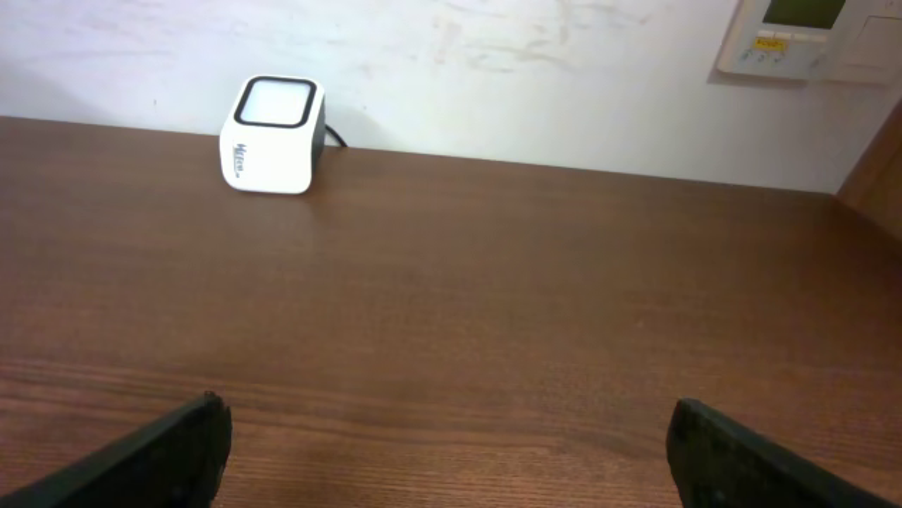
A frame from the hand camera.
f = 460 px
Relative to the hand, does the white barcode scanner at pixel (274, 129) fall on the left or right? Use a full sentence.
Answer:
In the photo, the white barcode scanner at pixel (274, 129) is found to the left of the gripper.
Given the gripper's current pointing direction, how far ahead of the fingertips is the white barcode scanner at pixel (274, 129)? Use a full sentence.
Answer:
Moving straight along its axis, the tool tip reaches the level of the white barcode scanner at pixel (274, 129) after 15.5 in.
